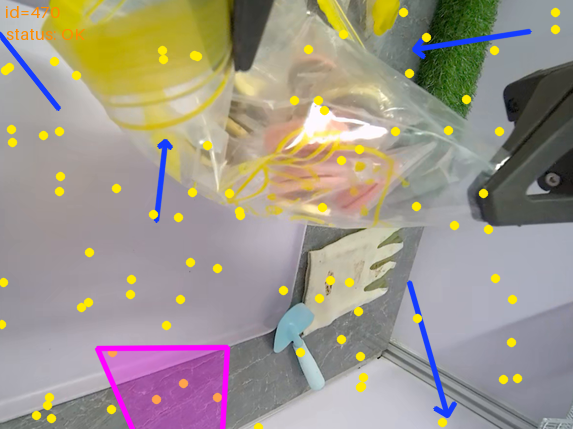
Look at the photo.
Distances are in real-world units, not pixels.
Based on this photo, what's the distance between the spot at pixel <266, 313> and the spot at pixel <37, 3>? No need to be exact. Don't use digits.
Thirty-four centimetres
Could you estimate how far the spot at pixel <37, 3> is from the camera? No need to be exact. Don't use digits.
Eighteen centimetres
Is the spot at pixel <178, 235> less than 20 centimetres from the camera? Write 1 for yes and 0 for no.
0
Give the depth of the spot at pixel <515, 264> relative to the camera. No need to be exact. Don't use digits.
Sixty-seven centimetres
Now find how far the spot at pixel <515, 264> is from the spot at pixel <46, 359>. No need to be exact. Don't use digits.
Seventy-five centimetres
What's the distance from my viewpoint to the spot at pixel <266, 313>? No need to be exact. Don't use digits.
Forty centimetres
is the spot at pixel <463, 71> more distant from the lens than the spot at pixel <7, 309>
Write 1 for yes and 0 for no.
1
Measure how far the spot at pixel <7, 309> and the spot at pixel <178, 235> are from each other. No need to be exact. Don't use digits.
Fourteen centimetres
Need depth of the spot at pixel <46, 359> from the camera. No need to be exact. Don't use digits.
Twenty-two centimetres
